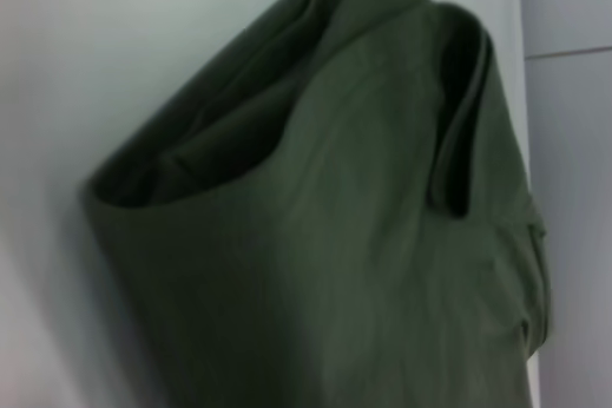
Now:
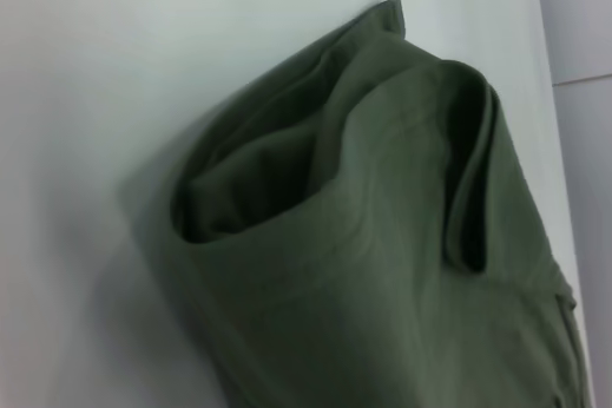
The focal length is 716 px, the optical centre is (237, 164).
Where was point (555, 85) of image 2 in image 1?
[526, 57]
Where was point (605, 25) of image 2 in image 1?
[578, 1]
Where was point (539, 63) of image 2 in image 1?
[511, 32]
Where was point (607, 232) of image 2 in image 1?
[562, 205]
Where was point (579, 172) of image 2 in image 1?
[540, 145]
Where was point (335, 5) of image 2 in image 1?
out of view
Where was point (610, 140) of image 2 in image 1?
[572, 115]
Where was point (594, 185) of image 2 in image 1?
[554, 159]
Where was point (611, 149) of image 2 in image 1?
[573, 124]
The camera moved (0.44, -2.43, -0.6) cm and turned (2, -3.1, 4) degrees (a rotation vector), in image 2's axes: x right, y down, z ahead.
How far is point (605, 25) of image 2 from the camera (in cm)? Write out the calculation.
In image 1: (578, 1)
Lens distortion: small
With the camera's turn undone = (578, 1) rotated by (-2, 3.1, -4) degrees = (612, -2)
Parallax in y = -2 - 25 = -27 px
Pixels from centre = -2 - 164 = -166 px
Depth = (focal length * move down - pixels from centre * move ahead) / parallax = (716 * (-2.43) - (-166) * (-0.6)) / (-27) = (-1739.88 - 99.6) / (-27) = -1839.48 / (-27) = 68.1 cm
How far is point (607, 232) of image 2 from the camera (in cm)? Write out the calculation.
In image 1: (562, 205)
Lens distortion: small
With the camera's turn undone = (562, 205) rotated by (-2, 3.1, -4) degrees = (614, 207)
Parallax in y = 207 - 232 = -25 px
Pixels from centre = 207 - 164 = 43 px
Depth = (focal length * move down - pixels from centre * move ahead) / parallax = (716 * (-2.43) - 43 * (-0.6)) / (-25) = (-1739.88 - (-25.8)) / (-25) = -1714.08 / (-25) = 68.6 cm
